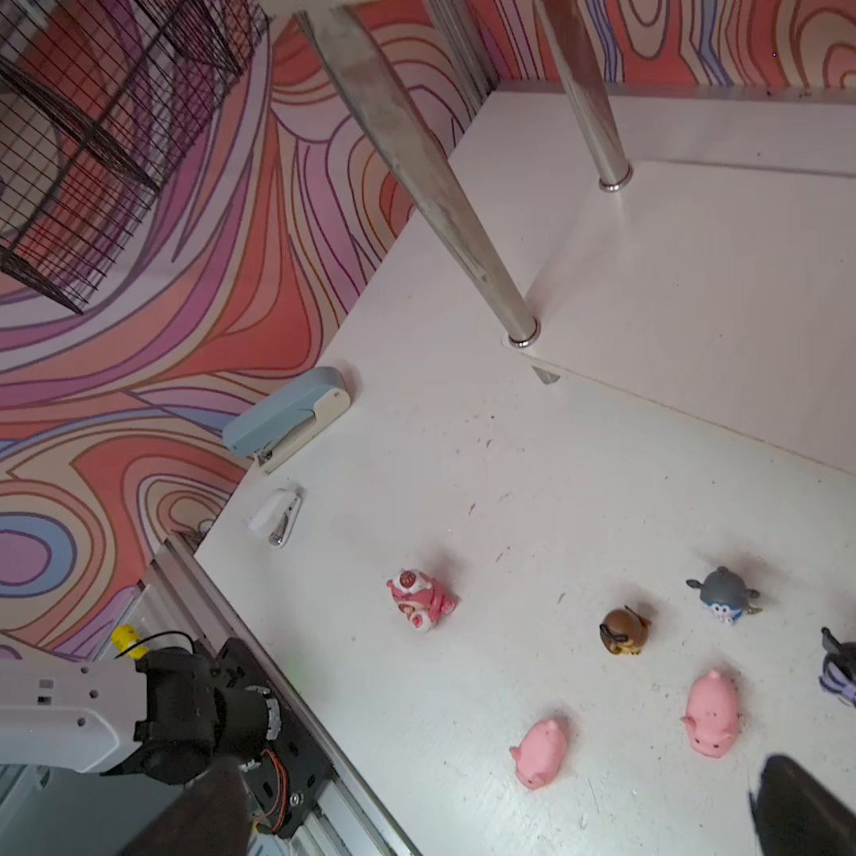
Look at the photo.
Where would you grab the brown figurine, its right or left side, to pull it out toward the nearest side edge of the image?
right
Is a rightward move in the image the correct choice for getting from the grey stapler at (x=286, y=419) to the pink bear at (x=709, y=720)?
yes
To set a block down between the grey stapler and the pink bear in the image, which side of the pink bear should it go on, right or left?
left
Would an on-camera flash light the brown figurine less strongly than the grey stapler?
no
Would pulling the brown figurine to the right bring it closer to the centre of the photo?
no
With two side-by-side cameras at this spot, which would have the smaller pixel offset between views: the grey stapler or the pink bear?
the grey stapler
